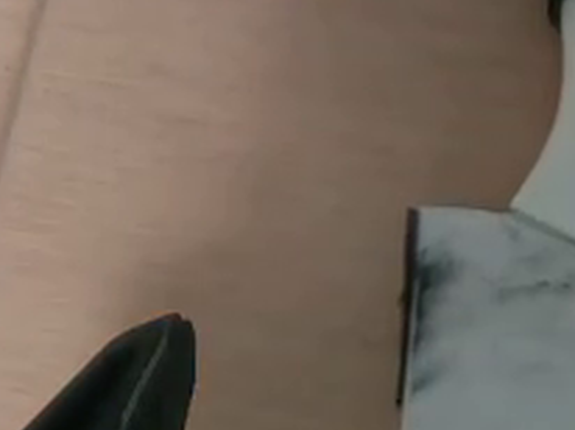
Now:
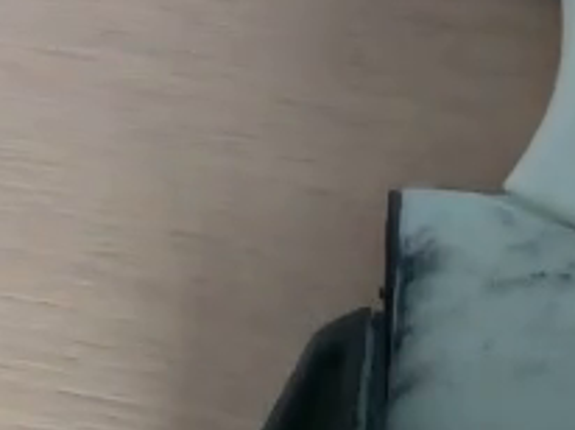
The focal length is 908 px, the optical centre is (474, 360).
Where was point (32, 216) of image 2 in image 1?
[85, 231]
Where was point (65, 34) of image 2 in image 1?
[114, 68]
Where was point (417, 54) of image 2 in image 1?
[431, 87]
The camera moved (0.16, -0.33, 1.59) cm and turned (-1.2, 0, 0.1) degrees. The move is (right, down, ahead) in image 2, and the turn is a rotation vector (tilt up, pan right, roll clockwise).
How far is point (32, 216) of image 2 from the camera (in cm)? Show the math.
Same point in image 1: (85, 231)
Lens distortion: small
With the camera's turn undone = (85, 231) rotated by (1.2, 0, -0.1) degrees = (84, 212)
Parallax in x = 84 - 32 = 52 px
Pixels from centre = 84 - 474 = -390 px
Depth = (focal length * move right - pixels from centre * move ahead) / parallax = (908 * 0.16 - (-390) * 1.59) / 52 = (145.28 - (-620.1)) / 52 = 765.38 / 52 = 14.7 cm
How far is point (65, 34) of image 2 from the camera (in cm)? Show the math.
Same point in image 1: (114, 68)
Lens distortion: small
With the camera's turn undone = (114, 68) rotated by (1.2, 0, -0.1) degrees = (111, 48)
Parallax in x = 111 - 65 = 46 px
Pixels from centre = 111 - 474 = -363 px
Depth = (focal length * move right - pixels from centre * move ahead) / parallax = (908 * 0.16 - (-363) * 1.59) / 46 = (145.28 - (-577.17)) / 46 = 722.45 / 46 = 15.7 cm
